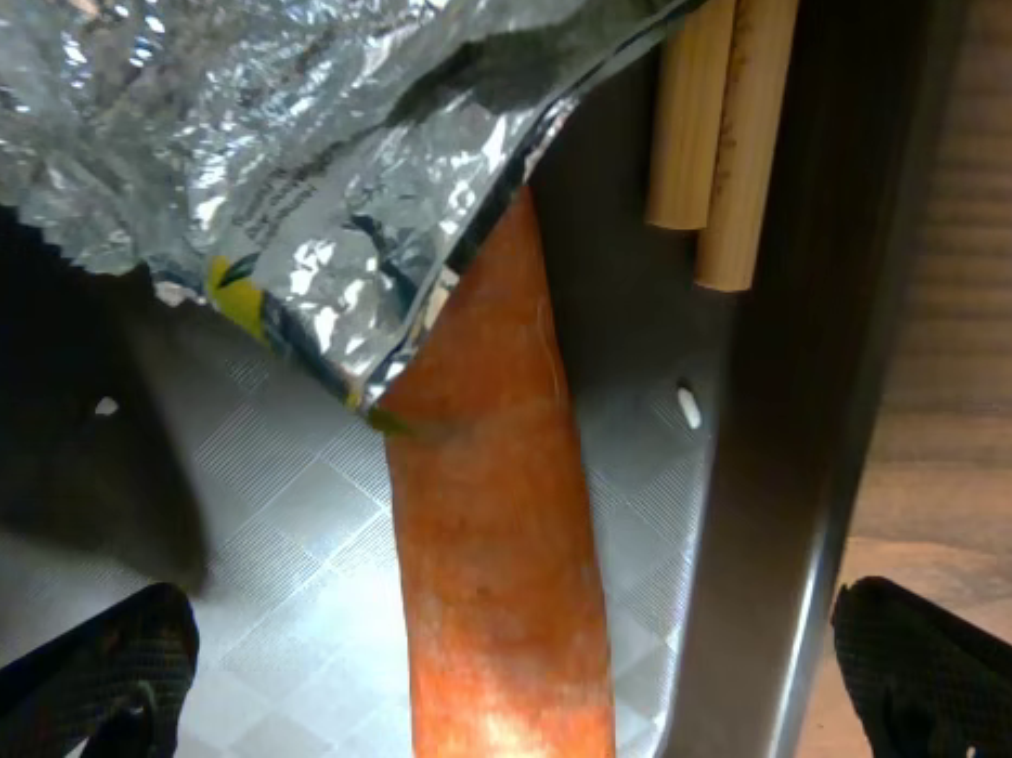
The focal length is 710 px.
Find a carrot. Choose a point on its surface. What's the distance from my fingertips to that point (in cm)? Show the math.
Where the fingertips would meet: pixel (510, 619), depth ≈ 9.5 cm
Carrot: pixel (495, 527), depth ≈ 7.7 cm
Forward = object depth - fingertip depth = 7.7 - 9.5 = -1.8 cm
Right of the fingertips ≈ -0.1 cm
Down from the fingertips ≈ -1.6 cm
Straight-line distance = √(forward² + right² + down²) = √((-1.8)² + (-0.1)² + (-1.6)²) = 2.4 cm
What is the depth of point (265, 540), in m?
0.10
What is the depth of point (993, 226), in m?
0.10
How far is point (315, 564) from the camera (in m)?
0.10
